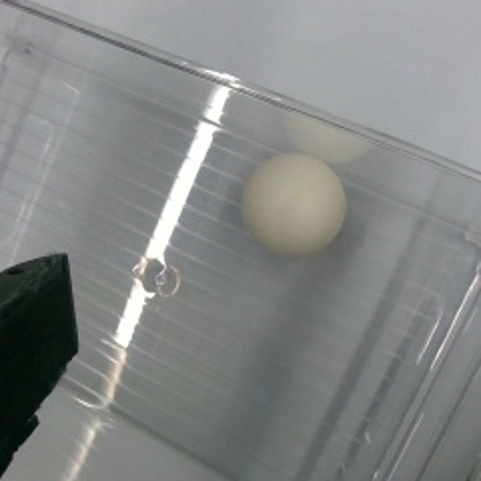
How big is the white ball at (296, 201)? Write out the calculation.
Real size ≈ 4.1 cm
Edges: (257, 241), (329, 169)
Size in the image = √((329 - 257)² + (241 - 169)²) = 102 px
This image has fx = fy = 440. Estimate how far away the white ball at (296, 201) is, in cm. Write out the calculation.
Depth = focal length · real size / size in the image = 440 · 4.1 / 102 = 17.7 cm
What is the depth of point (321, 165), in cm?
17.4
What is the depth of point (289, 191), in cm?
16.9
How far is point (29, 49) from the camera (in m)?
0.228
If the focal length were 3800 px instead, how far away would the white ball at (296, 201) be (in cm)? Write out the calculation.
Depth = focal length · real size / size in the image = 3800 · 4.1 / 102 = 152.7 cm
